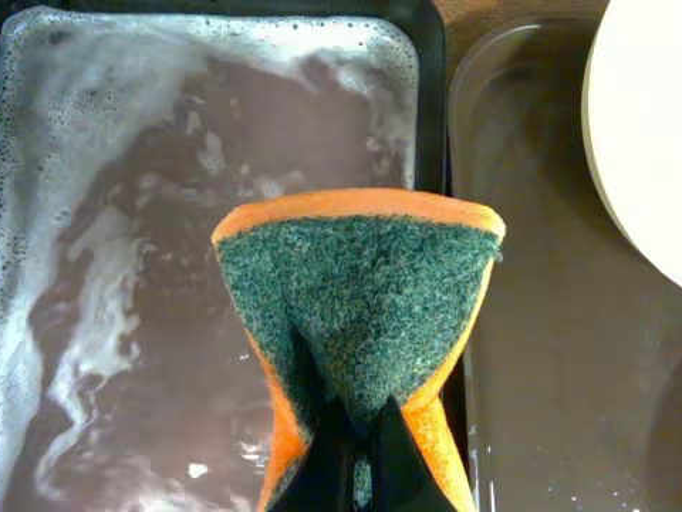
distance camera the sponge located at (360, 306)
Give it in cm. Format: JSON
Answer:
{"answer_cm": 8.9}
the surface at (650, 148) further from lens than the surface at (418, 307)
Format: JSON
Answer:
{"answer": true}
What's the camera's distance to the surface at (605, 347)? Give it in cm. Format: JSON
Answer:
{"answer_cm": 20.9}
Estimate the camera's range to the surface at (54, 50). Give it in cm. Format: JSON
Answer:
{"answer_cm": 19.8}
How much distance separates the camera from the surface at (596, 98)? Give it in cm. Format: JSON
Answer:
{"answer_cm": 18.5}
